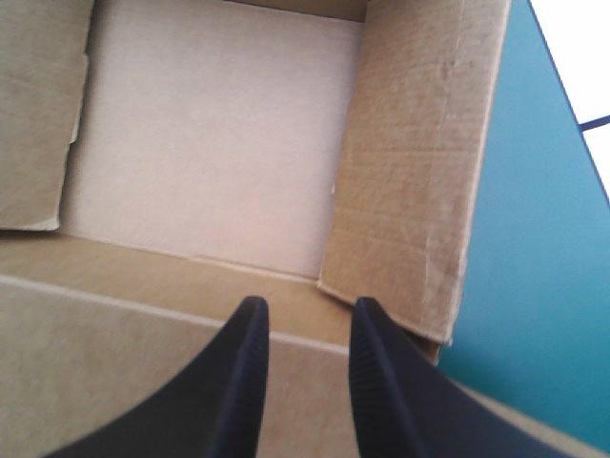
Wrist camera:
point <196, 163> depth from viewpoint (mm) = 317
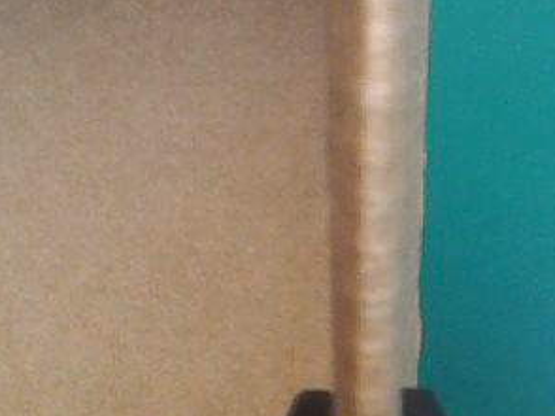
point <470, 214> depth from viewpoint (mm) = 410
